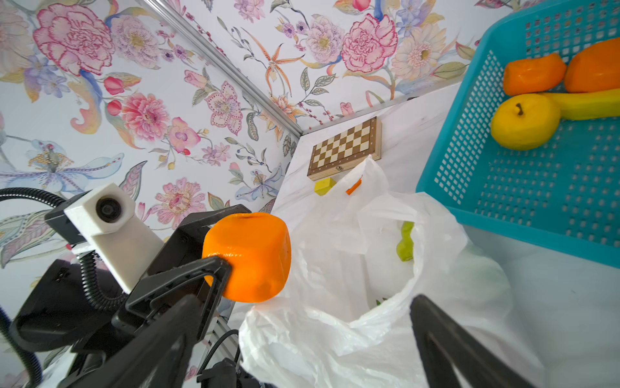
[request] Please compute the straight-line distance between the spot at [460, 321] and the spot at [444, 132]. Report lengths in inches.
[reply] 10.0 in
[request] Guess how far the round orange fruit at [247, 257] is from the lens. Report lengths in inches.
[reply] 6.2 in
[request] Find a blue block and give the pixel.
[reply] no blue block in view
